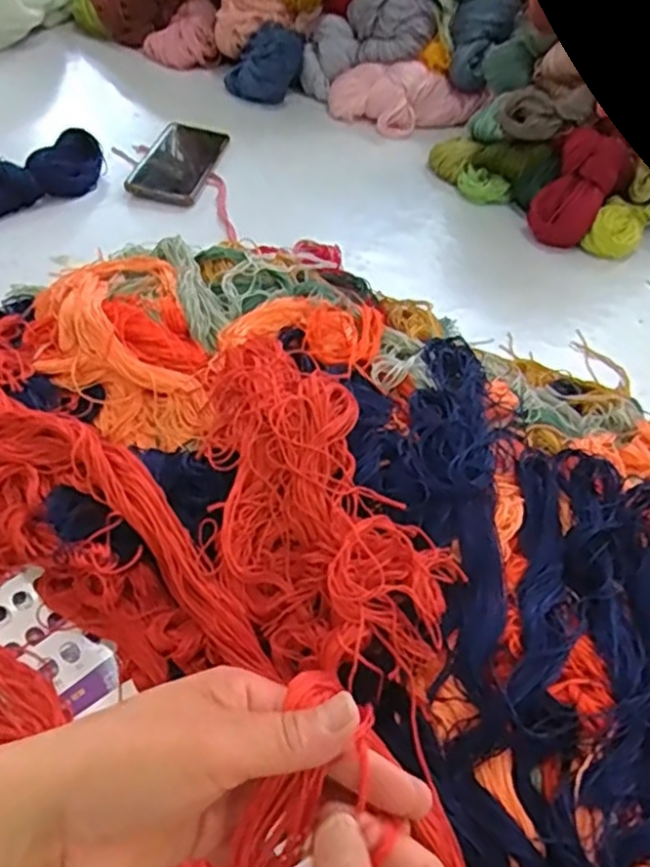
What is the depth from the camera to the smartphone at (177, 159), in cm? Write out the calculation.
Opposite edges: (197, 126), (154, 201)
True size across the view ~ 9.6 cm
Size in the image = sqrt((197 - 154)**2 + (201 - 126)**2) = 86 px
Focal length ~ 680 px
Distance = focal length * true size / size in the image = 680 * 9.6 / 86 = 75.9 cm
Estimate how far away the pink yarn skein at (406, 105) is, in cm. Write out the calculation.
Opposite edges: (327, 103), (484, 95)
True size across the view ~ 20.3 cm
Size in the image = sqrt((484 - 327)**2 + (103 - 95)**2) = 157 px
Distance = focal length * true size / size in the image = 680 * 20.3 / 157 = 87.9 cm
